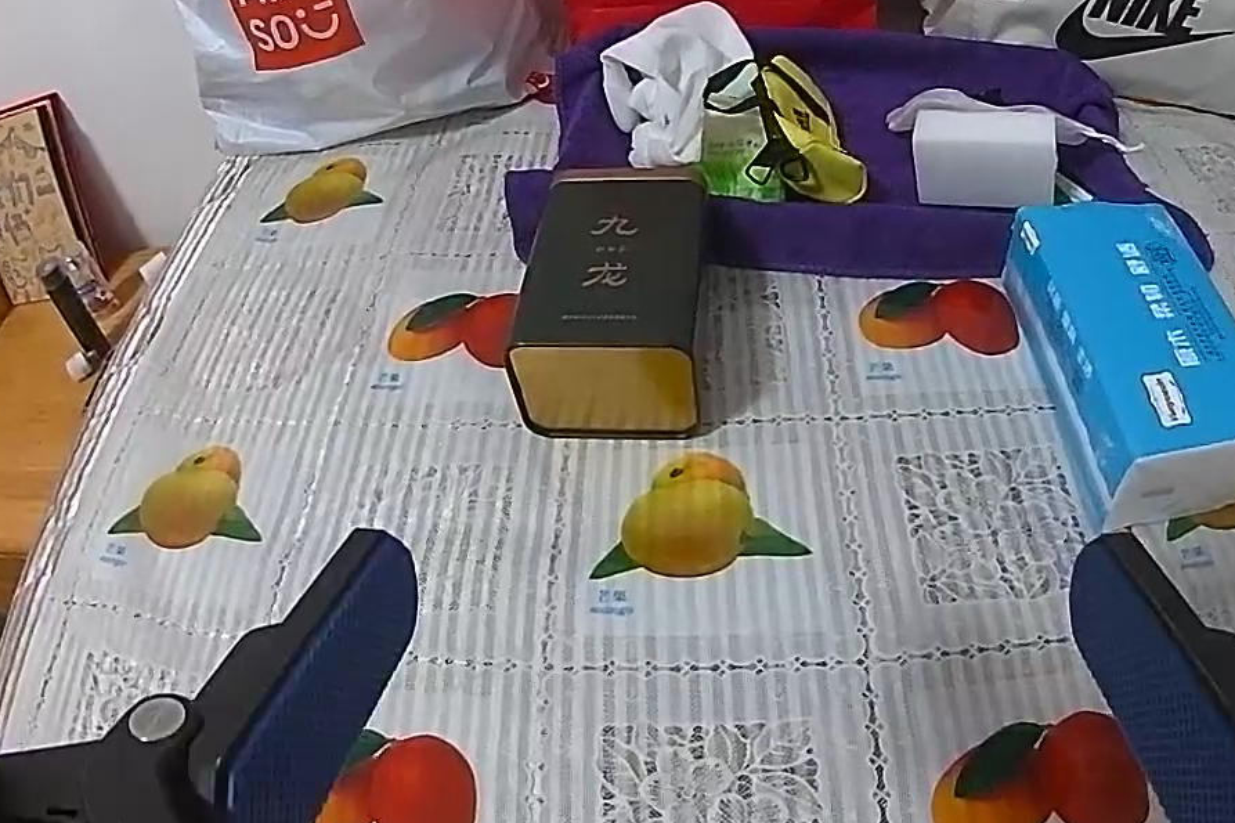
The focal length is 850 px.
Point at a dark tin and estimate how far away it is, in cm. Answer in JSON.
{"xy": [606, 298], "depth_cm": 35.4}
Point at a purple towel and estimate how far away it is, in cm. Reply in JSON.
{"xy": [870, 227], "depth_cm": 43.6}
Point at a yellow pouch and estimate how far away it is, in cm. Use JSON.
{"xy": [806, 147], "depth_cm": 44.6}
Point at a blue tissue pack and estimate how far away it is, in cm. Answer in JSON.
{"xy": [1145, 352], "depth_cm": 33.3}
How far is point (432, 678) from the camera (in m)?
0.291
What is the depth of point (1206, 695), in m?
0.073
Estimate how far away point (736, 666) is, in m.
0.300
